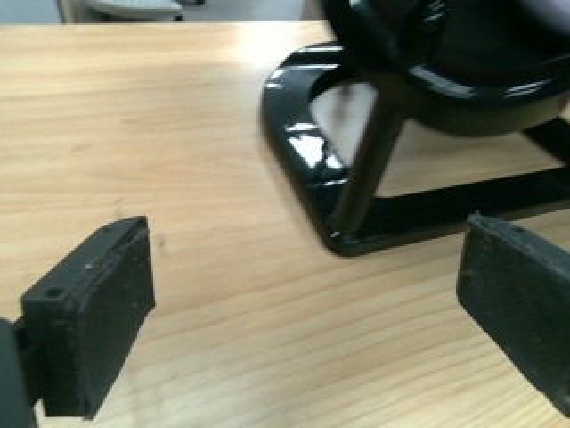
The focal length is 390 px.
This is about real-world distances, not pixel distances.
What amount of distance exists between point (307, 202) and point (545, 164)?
0.213m

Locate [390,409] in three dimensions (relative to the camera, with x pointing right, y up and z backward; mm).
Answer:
(44, -81, -163)

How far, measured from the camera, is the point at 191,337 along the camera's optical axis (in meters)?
0.170

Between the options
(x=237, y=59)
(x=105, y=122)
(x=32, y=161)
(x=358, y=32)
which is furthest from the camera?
(x=237, y=59)

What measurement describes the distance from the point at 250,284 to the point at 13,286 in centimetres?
11.1

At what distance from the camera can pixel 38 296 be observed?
0.199ft

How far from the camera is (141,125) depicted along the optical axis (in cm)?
27.4

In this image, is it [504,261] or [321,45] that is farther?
[321,45]

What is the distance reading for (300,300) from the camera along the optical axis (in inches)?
7.58

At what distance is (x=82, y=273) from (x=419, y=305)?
17.4 centimetres

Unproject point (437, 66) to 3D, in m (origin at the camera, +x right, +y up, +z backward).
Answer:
(0.057, 0.055, -0.147)

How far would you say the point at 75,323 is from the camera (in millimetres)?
62

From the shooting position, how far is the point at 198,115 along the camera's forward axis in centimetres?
29.5

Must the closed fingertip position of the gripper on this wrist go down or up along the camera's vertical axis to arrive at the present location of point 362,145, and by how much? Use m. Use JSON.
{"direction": "up", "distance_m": 0.039}

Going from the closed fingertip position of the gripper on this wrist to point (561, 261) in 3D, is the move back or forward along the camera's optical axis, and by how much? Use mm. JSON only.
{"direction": "back", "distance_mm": 38}

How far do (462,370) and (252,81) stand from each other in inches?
10.83

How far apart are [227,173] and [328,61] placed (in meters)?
0.173

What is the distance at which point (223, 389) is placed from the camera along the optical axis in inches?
6.18

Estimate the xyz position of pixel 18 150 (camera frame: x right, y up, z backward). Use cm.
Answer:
(-17.1, 4.1, -23.7)

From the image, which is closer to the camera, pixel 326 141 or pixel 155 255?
pixel 155 255

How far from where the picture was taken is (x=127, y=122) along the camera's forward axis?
27.6cm

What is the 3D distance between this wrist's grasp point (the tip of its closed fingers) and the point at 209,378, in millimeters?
83

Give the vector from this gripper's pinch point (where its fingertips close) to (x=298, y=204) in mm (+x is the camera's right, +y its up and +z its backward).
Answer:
(5, 14, -127)

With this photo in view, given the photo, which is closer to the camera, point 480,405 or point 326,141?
point 480,405

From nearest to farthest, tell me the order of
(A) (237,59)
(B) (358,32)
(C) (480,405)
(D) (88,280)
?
(D) (88,280), (B) (358,32), (C) (480,405), (A) (237,59)

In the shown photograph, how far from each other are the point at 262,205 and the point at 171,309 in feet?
0.280

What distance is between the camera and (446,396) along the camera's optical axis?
171 mm
